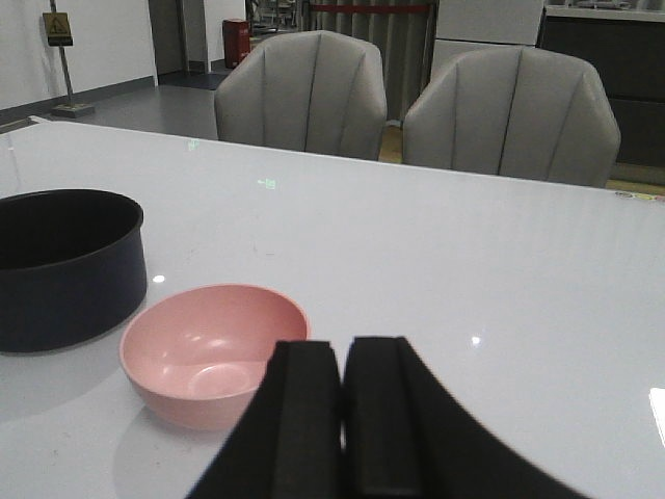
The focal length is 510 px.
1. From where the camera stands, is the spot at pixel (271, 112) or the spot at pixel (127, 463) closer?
spot at pixel (127, 463)
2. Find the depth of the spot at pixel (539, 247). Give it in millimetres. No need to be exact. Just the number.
640
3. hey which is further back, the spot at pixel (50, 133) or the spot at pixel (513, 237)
spot at pixel (50, 133)
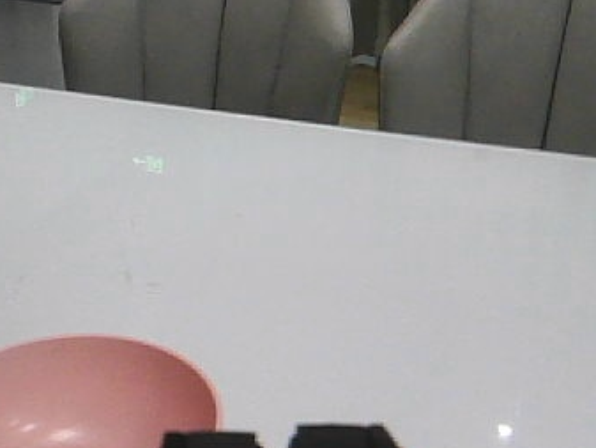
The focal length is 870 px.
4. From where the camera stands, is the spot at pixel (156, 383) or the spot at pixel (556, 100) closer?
spot at pixel (156, 383)
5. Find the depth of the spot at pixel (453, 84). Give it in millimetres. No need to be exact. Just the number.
1267
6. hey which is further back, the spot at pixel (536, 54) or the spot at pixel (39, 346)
spot at pixel (536, 54)
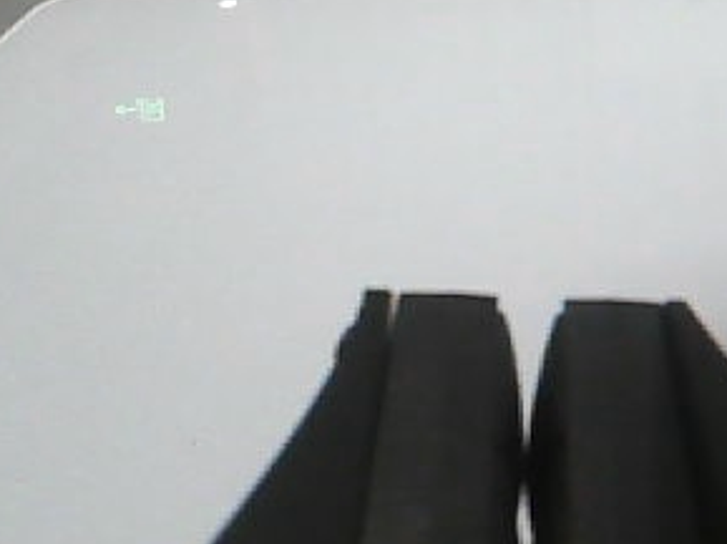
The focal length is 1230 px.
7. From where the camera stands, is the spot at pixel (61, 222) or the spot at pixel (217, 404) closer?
spot at pixel (217, 404)
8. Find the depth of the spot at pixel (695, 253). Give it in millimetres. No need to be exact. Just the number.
504
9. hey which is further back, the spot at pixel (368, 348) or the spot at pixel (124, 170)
spot at pixel (124, 170)
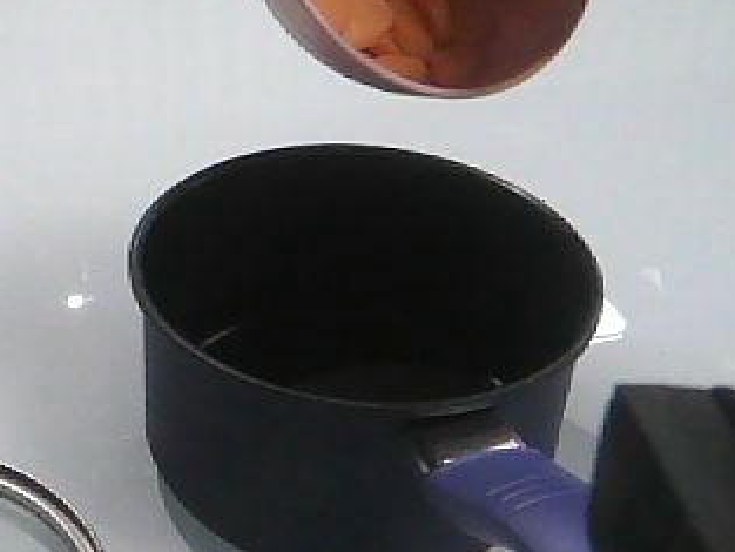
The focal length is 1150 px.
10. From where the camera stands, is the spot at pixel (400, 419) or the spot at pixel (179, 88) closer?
spot at pixel (400, 419)
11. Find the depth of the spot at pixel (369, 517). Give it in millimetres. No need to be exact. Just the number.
383
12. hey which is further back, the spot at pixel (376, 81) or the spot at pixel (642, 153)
spot at pixel (642, 153)
